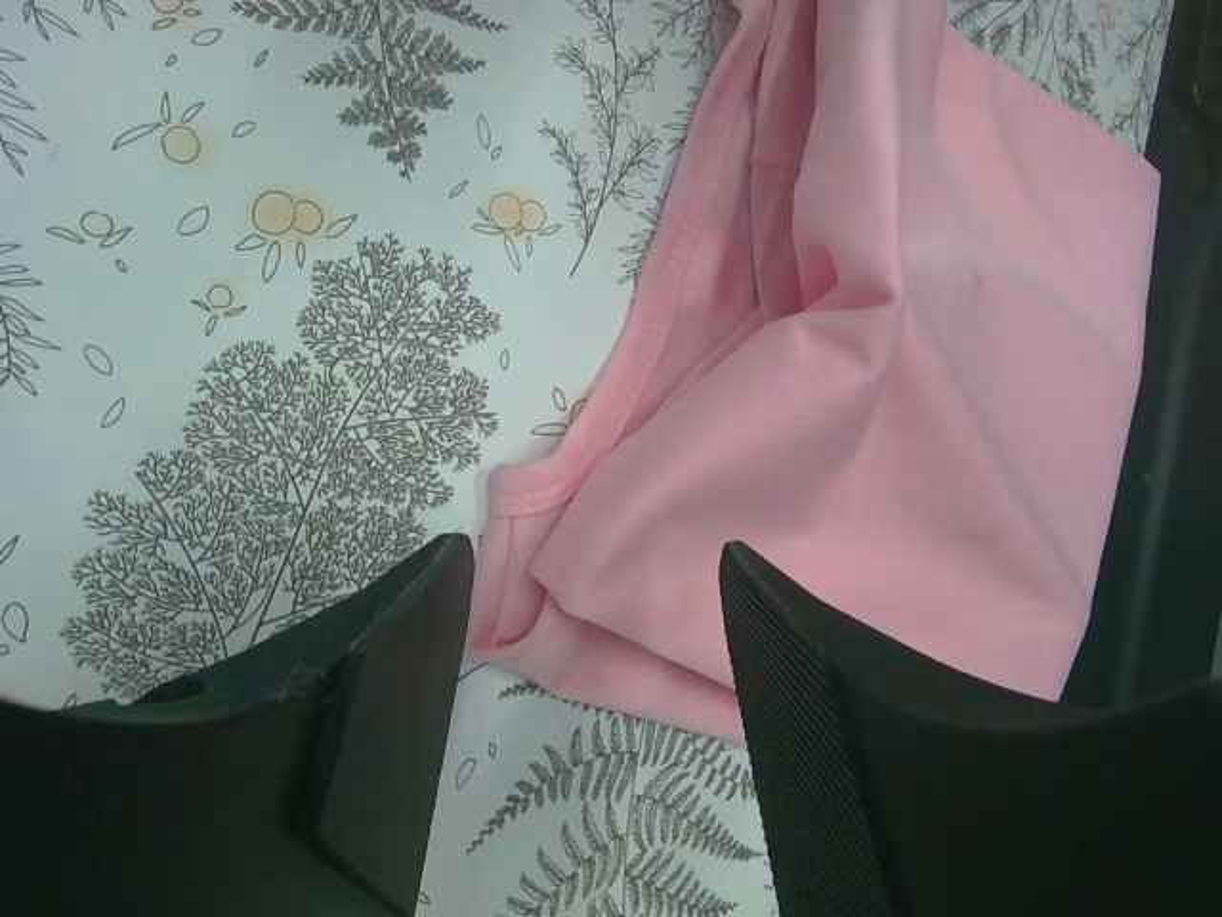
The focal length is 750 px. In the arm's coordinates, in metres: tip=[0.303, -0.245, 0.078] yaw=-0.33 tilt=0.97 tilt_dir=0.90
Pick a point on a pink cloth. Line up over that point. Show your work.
Pink cloth: pixel (867, 381)
Where the gripper would land: (502, 535)
Offset right in the image: about 0.070 m
Offset up in the image: about 0.038 m
Image right, in the arm's axes = (cos(yaw), sin(yaw)) = (cos(-0.33), sin(-0.33)) = (0.946, -0.324)
Image up, in the arm's axes = (-sin(yaw), cos(yaw)) = (0.324, 0.946)
Move = offset right * image right + offset up * image up = 0.070 * (0.946, -0.324) + 0.038 * (0.324, 0.946) = (0.079, 0.013) m
Target = tip + move = (0.303, -0.245) + (0.079, 0.013) = (0.382, -0.232) m
Length of the move = sqrt(0.079^2 + 0.013^2) = 0.080 m
Already lined up (within 0.02 m)? 0.080 >= 0.02, so no
